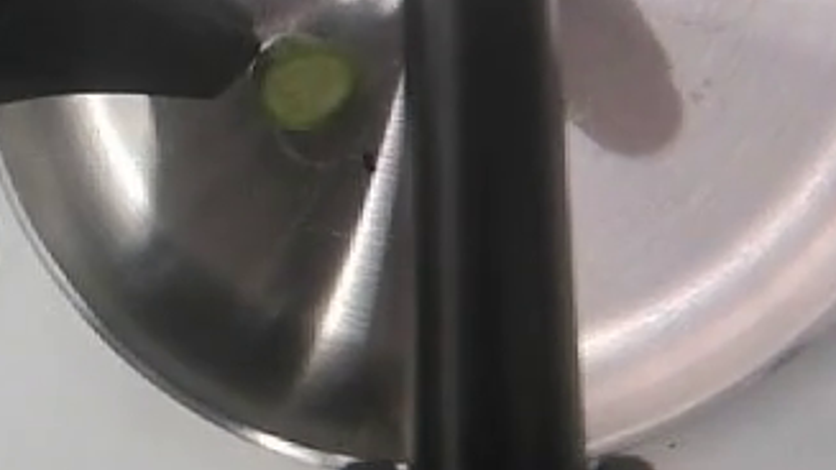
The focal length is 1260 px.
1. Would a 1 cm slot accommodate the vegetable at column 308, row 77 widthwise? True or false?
false
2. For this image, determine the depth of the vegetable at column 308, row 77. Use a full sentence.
From where the picture was taken, the vegetable at column 308, row 77 is about 30.6 cm away.
